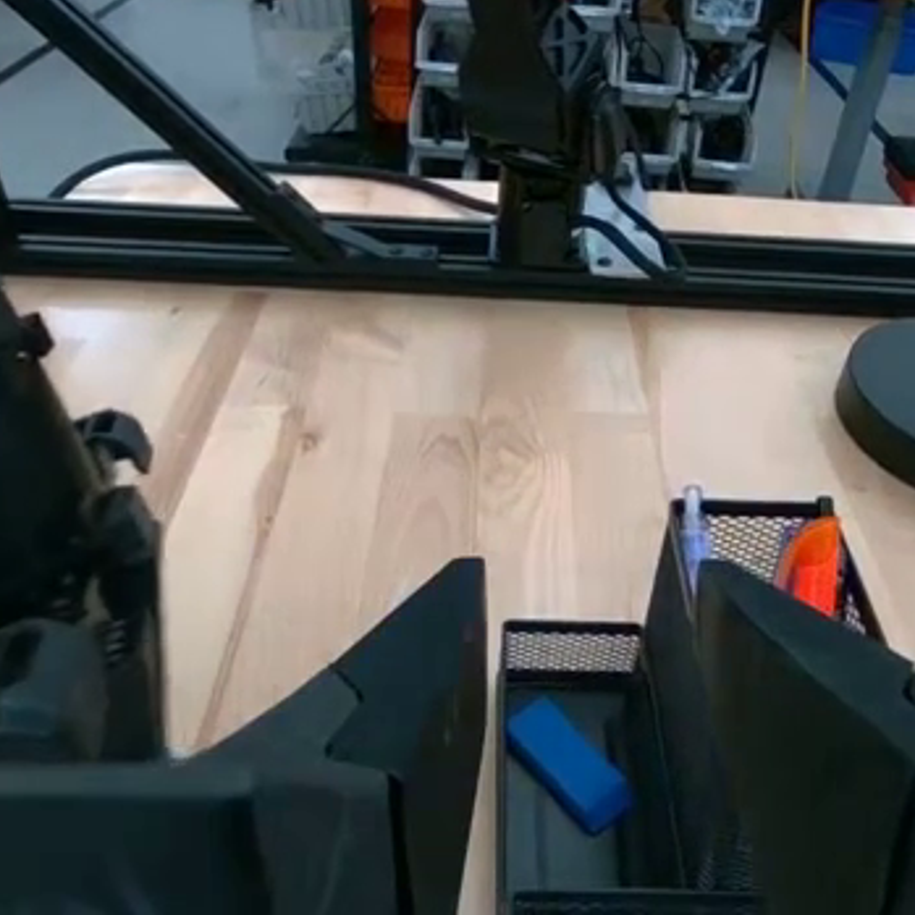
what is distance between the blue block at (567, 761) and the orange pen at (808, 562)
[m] The straight-line distance between the blue block and the orange pen is 0.116 meters.
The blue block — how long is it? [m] The overall length of the blue block works out to 0.051 meters.
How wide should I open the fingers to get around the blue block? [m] The true width of the blue block is 0.024 meters.
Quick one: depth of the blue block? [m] The distance between the lens and the blue block is 0.298 meters.
